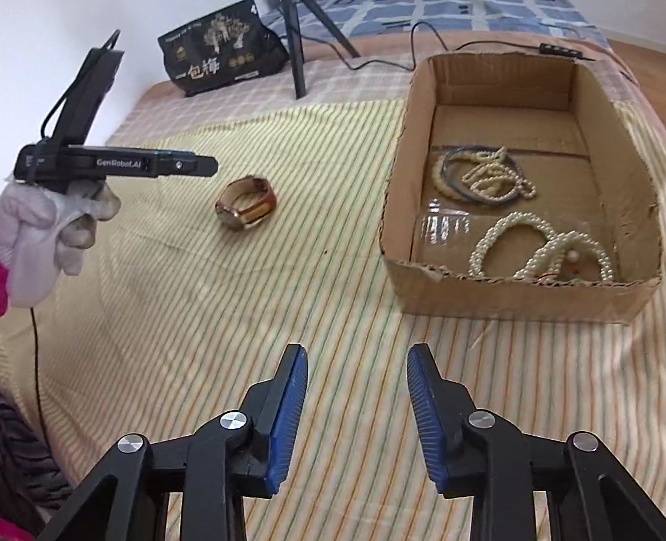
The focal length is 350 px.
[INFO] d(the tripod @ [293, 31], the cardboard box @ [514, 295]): 0.451m
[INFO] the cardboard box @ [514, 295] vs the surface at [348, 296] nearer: the cardboard box @ [514, 295]
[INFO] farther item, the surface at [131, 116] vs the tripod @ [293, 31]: the surface at [131, 116]
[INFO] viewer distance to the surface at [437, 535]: 0.145m
